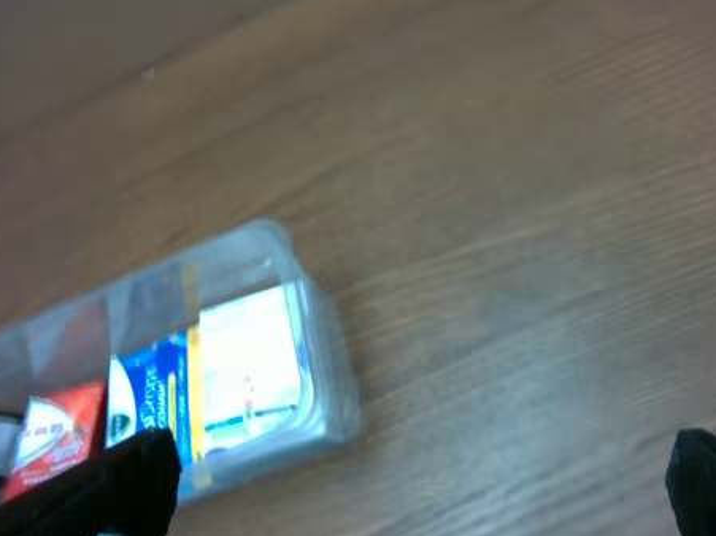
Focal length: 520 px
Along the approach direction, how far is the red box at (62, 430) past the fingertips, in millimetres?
Approx. 210 mm.

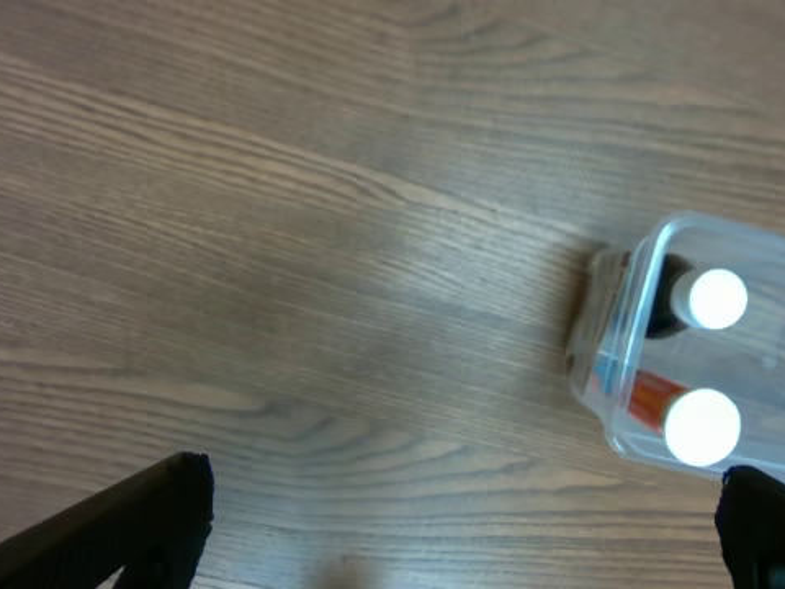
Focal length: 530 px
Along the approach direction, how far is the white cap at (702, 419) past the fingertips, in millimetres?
Approx. 115 mm.

